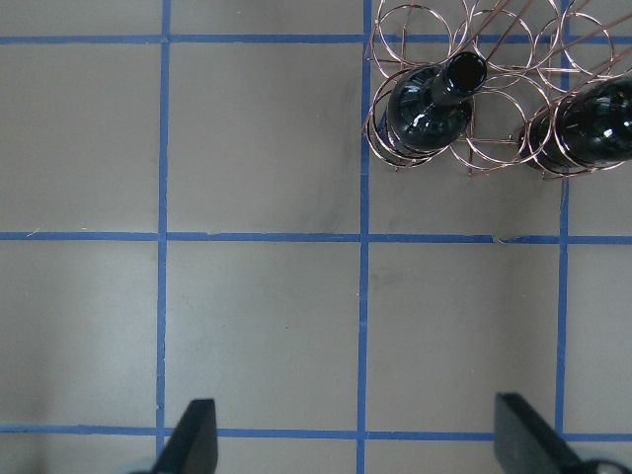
Operator: Say the depth of the point at (x=113, y=129). I need it in cm. Digits only.
Robot: 55.1
Operator: Depth reading at the point at (x=158, y=67), in cm? Digits only.
Robot: 54.9
Operator: What depth does the camera see the point at (x=228, y=400) at, in cm? Digits only.
Robot: 55.4
Operator: Tell me the distance from the viewpoint to the point at (x=315, y=317). I need it in cm. Digits only.
Robot: 55.1
Operator: Give the depth of the point at (x=285, y=171) relative to the camera. I need it in cm. Digits only.
Robot: 54.9
Operator: How far does the camera sit from the point at (x=293, y=83), in cm? Digits only.
Robot: 54.7
Operator: Estimate the real-world distance between the point at (x=315, y=317) and the point at (x=285, y=171). I need it in cm. Digits only.
Robot: 18.0
